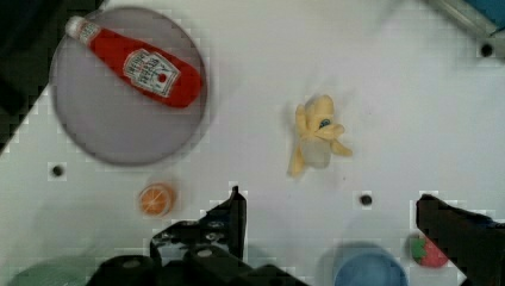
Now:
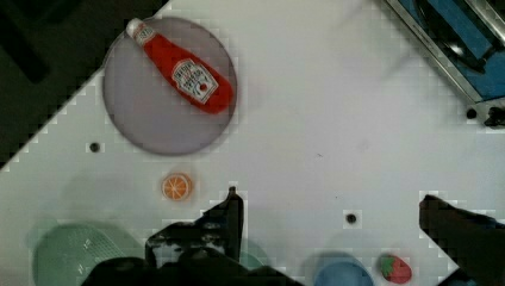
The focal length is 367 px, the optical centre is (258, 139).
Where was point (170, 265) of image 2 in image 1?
on the gripper
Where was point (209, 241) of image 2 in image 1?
on the gripper
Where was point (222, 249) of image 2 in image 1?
on the gripper
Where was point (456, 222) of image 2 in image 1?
on the gripper
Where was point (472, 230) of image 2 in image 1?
on the gripper
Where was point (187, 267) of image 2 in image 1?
on the gripper
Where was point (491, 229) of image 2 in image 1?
on the gripper
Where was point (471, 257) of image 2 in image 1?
on the gripper
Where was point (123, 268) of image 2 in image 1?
on the gripper
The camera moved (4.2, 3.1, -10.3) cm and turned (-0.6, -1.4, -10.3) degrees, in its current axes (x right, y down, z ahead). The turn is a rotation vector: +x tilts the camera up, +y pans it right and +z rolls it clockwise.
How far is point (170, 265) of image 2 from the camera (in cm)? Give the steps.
Same point in image 1: it moves with the camera, so can't triangulate
Estimated depth ≈ 10.2 cm
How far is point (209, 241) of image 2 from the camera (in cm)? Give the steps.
Same point in image 1: it moves with the camera, so can't triangulate
Estimated depth ≈ 10.9 cm
